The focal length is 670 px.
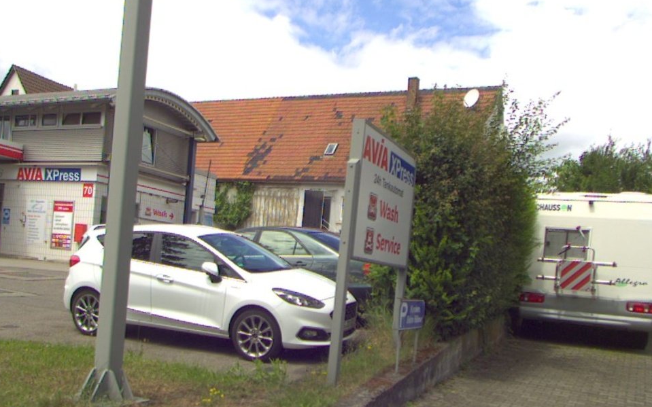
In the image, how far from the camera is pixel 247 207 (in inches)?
1608

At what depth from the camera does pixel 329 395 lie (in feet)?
19.1

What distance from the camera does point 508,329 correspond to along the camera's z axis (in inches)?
490

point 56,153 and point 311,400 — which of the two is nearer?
point 311,400

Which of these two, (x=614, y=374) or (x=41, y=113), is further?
(x=41, y=113)

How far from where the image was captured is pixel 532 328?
13.0m

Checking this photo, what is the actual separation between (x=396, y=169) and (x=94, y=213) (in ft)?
65.7

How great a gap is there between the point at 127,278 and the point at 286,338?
2.83 m

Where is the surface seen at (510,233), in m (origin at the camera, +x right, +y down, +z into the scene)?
(2.91, 0.47, 10.82)

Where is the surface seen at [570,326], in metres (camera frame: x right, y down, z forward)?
(4.53, 2.21, 12.54)

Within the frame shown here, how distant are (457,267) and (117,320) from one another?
15.2 ft

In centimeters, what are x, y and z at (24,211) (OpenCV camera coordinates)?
(-1211, 28, 2653)

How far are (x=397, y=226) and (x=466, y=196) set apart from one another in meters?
1.35

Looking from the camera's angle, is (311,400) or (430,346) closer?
(311,400)

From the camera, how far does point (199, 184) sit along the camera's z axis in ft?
111

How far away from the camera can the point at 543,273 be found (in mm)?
12262

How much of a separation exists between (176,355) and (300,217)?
3166 cm

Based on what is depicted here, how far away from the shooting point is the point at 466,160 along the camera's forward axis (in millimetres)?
8293

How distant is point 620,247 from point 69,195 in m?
20.2

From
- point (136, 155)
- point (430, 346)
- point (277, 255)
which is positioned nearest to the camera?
point (136, 155)

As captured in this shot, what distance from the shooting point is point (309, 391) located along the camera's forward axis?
604 centimetres

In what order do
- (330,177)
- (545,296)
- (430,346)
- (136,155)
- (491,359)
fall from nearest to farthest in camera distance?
(136,155), (430,346), (491,359), (545,296), (330,177)

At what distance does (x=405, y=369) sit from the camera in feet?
23.1
